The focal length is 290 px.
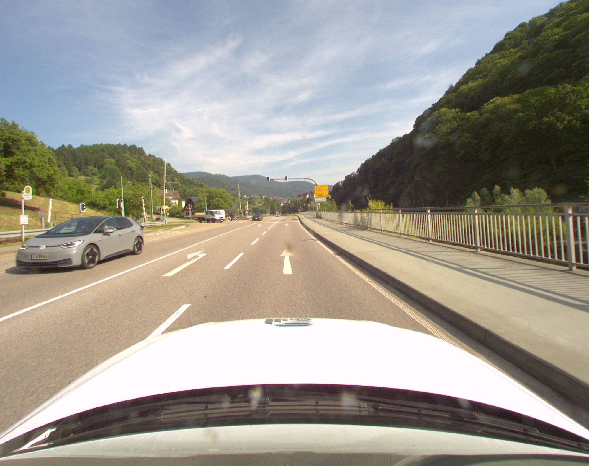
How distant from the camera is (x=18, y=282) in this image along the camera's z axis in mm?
6738

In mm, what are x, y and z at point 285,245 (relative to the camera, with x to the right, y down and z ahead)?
(-471, 532, 13337)

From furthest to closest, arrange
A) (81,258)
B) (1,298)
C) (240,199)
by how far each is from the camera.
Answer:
1. (240,199)
2. (81,258)
3. (1,298)

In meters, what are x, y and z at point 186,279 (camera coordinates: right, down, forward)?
(-2.53, 1.06, 6.67)

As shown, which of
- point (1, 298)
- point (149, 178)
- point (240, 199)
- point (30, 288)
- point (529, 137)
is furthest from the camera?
point (529, 137)

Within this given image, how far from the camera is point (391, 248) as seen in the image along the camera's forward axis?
31.9 feet

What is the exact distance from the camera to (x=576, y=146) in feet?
229

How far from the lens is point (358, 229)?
1852 cm

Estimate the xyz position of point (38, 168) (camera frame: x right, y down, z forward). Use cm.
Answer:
(-2675, -662, 2837)

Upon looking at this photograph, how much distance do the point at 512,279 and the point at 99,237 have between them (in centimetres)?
1057

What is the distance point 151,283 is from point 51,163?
35.3 meters

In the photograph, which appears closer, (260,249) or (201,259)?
(201,259)

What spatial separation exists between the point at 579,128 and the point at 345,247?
281 feet

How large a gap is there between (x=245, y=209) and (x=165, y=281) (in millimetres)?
61404

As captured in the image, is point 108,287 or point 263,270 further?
point 263,270

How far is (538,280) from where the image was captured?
16.6 feet

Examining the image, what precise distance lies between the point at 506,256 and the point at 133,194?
8605cm

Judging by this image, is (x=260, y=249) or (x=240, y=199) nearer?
(x=260, y=249)

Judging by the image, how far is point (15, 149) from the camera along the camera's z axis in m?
27.3

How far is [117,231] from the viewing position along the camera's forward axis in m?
9.74

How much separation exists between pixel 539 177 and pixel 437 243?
90.5m

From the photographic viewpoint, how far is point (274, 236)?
18435 millimetres

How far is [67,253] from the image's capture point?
8397 mm
